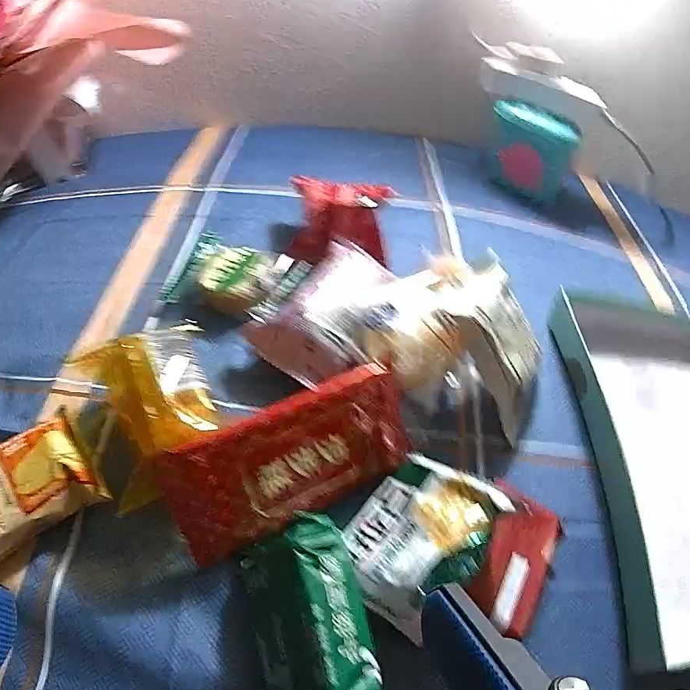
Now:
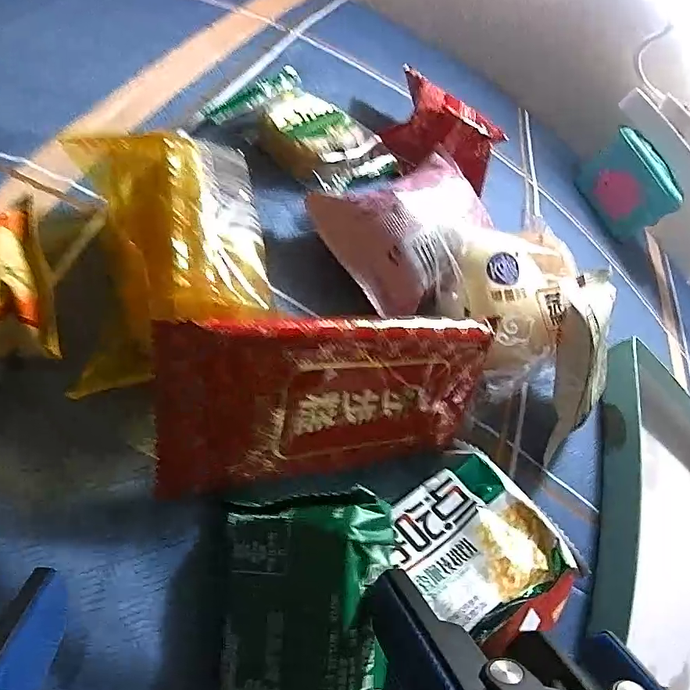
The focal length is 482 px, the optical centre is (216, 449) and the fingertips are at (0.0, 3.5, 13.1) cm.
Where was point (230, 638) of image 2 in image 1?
[260, 643]
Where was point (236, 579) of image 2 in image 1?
[251, 601]
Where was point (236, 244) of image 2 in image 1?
[185, 394]
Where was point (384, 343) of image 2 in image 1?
[295, 415]
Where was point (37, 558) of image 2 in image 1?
[127, 623]
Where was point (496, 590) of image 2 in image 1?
[435, 545]
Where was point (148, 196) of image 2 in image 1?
[127, 383]
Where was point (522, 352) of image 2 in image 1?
[425, 369]
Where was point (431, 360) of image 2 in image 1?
[341, 410]
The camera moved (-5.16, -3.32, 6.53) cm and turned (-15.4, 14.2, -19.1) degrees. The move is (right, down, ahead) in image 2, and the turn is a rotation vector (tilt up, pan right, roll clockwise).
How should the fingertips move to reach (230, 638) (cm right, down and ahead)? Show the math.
Match in image 1: (260, 643)
Lens distortion: small
Without the rotation = (260, 643) rotated by (15.4, -14.2, 19.1) degrees = (100, 492)
Shift in y = 492 - 638 = -146 px
Pixels from centre = 492 - 449 = 43 px
Depth = (focal length · move down - pixels from centre · move ahead) / shift = (482 · (-3.32) - 43 · 6.53) / (-146) = (-1600.24 - 280.79) / (-146) = -1881.03 / (-146) = 12.9 cm
Right of the camera ≈ 0.4 cm
Down from the camera ≈ 5.4 cm
From the fingertips = (right, down, depth) - fingertips = (0.4, 5.4, 12.9) - (0.0, 3.5, 13.1) = (0.4, 1.9, -0.2) cm
Between the fingers? maybe
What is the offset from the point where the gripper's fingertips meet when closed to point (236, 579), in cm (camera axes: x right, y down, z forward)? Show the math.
Match in image 1: (251, 601)
Lens distortion: small
Without the rotation = (251, 601) rotated by (15.4, -14.2, 19.1) degrees = (104, 453)
Shift in x = 104 - 236 = -132 px
Pixels from centre = 104 - 216 = -112 px
Depth = (focal length · move right - pixels from centre · move ahead) / shift = (482 · (-5.16) - (-112) · 6.53) / (-132) = (-2487.12 - (-731.36)) / (-132) = -1755.76 / (-132) = 13.3 cm
Right of the camera = (x - centre x) · depth / focal length = (236 - 216) · 13.3 / 482 = 0.6 cm
Down from the camera = (y - centre y) · depth / focal length = (579 - 449) · 13.3 / 482 = 3.6 cm
From the fingertips = (right, down, depth) - fingertips = (0.6, 3.6, 13.3) - (0.0, 3.5, 13.1) = (0.6, 0.1, 0.2) cm
Between the fingers? yes
